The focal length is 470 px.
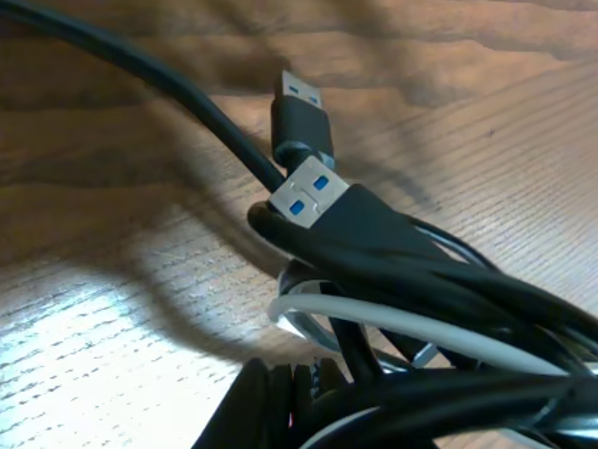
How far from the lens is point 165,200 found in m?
0.114

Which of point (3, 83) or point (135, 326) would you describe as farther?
point (135, 326)

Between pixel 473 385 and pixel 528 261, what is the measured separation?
0.188 metres

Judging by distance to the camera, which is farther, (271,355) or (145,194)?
(271,355)

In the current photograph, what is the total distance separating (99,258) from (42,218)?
0.051 feet

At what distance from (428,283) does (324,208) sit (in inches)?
0.97

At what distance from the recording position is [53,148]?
0.097 metres

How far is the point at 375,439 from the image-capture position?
2.41 inches

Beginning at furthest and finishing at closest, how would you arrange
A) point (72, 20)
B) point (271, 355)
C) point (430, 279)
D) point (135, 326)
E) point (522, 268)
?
point (522, 268) → point (271, 355) → point (135, 326) → point (72, 20) → point (430, 279)

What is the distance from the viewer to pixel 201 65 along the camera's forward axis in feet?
0.366

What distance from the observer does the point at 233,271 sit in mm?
130

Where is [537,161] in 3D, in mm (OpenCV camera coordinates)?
(107, -28, 210)

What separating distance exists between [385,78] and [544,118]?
100 mm

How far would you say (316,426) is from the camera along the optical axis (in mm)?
71

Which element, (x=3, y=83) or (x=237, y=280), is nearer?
(x=3, y=83)

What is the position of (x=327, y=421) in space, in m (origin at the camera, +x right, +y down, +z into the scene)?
(0.004, 0.029, 0.070)

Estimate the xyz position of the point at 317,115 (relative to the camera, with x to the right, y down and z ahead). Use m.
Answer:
(0.005, -0.027, 0.115)

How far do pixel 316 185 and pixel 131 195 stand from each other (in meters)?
0.047

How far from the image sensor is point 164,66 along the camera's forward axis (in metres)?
0.106

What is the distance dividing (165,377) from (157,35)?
0.285ft

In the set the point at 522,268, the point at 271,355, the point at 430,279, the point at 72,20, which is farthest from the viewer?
the point at 522,268

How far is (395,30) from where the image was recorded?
14.5 centimetres

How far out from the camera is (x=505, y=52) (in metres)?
0.179
